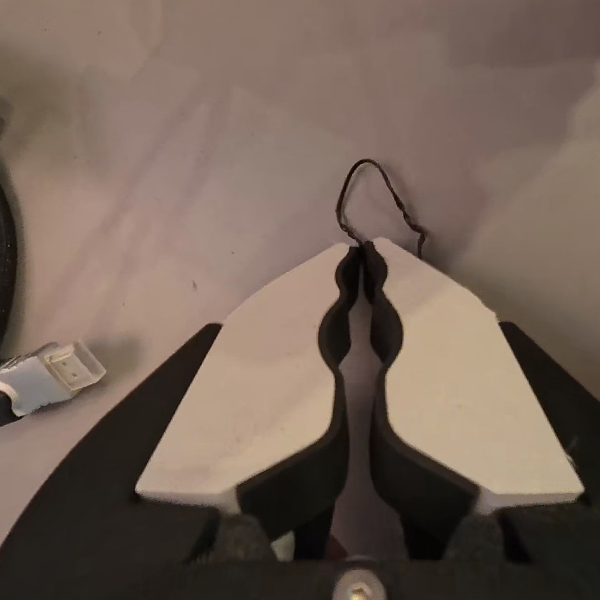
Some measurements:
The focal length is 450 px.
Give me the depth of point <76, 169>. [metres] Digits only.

0.184

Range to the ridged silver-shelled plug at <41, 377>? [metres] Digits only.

0.165

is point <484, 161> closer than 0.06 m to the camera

No.

